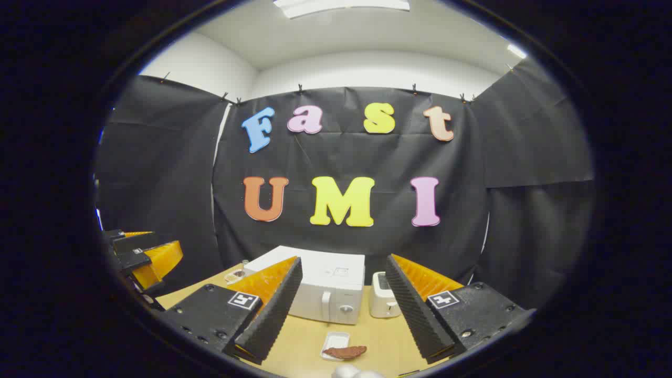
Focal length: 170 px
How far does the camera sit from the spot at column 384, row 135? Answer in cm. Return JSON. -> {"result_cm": 91.7}
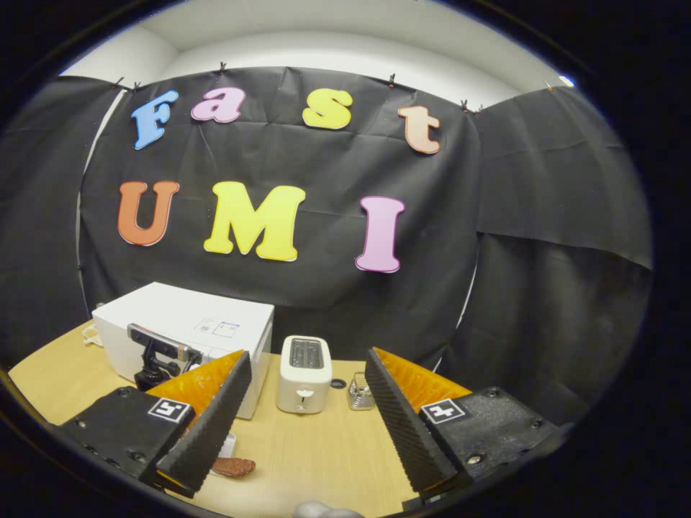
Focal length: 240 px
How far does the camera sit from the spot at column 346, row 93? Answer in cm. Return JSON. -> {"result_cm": 74.9}
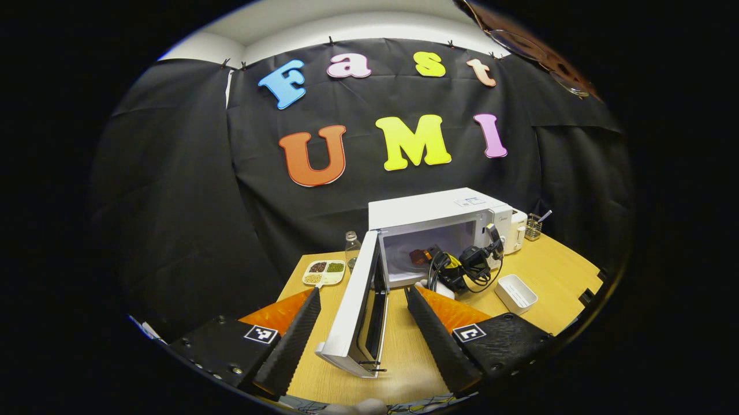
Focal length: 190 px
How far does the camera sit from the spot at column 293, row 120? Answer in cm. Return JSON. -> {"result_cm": 70.2}
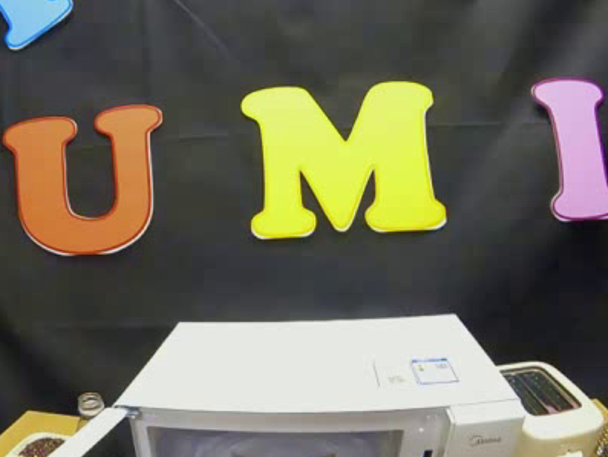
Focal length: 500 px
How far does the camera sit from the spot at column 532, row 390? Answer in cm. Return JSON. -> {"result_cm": 56.9}
